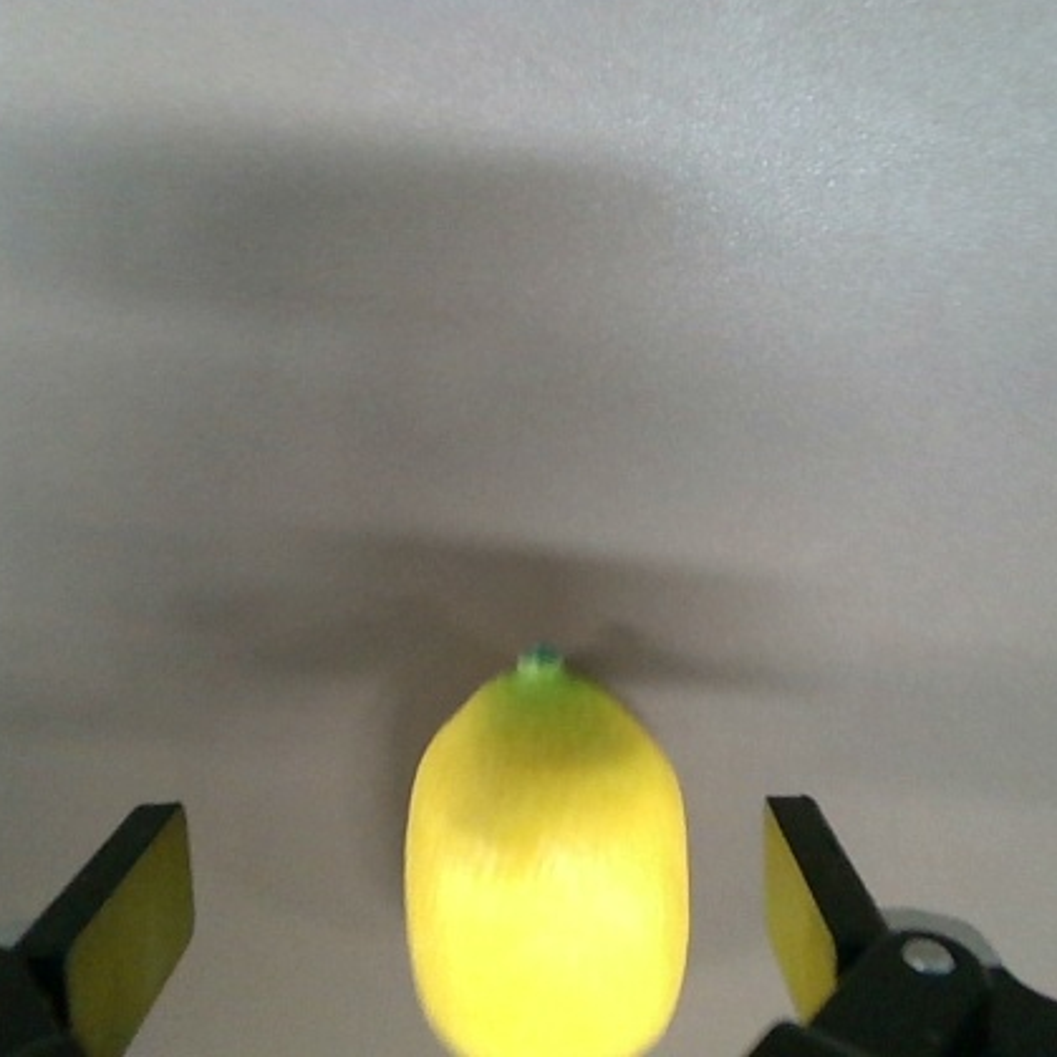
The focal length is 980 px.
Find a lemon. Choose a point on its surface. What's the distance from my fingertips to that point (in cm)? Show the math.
Where the fingertips would meet: at (479, 811), depth ≈ 16.4 cm
Lemon: at (546, 874), depth ≈ 17.8 cm
Ahead = object depth - fingertip depth = 17.8 - 16.4 = 1.4 cm
Right of the fingertips ≈ 1.1 cm
Down from the fingertips ≈ 1.7 cm
Total distance = √(ahead² + right² + down²) = √(1.4² + 1.1² + 1.7²) = 2.5 cm
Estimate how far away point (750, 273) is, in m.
0.201
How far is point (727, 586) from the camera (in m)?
0.220
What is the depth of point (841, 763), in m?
0.230
